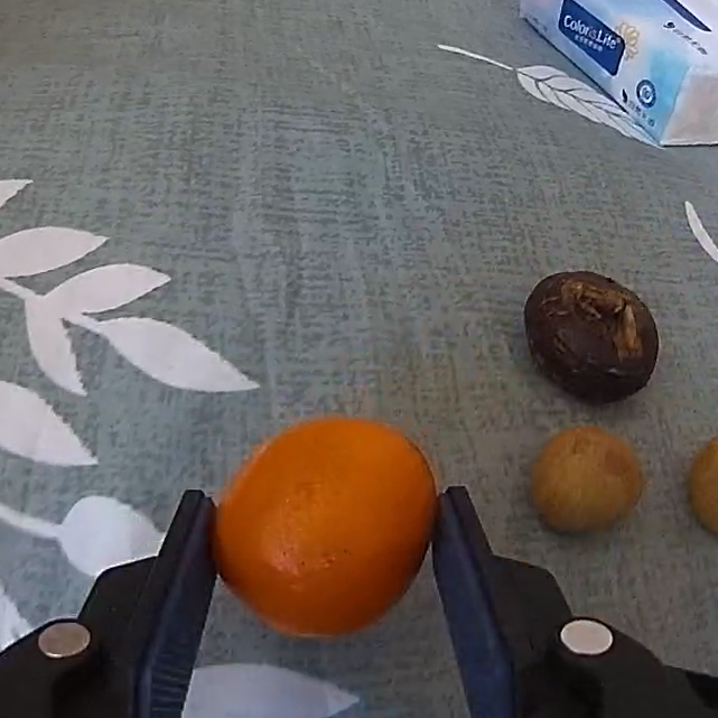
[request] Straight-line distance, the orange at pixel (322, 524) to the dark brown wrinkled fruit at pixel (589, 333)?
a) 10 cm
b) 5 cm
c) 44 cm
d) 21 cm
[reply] a
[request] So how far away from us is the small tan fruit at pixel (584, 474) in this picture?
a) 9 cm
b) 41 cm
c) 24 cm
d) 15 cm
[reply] d
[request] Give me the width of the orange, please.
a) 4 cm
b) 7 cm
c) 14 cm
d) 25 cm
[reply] a
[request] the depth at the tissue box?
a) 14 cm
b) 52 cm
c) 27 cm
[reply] c
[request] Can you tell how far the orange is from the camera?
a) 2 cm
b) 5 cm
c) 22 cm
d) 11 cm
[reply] d
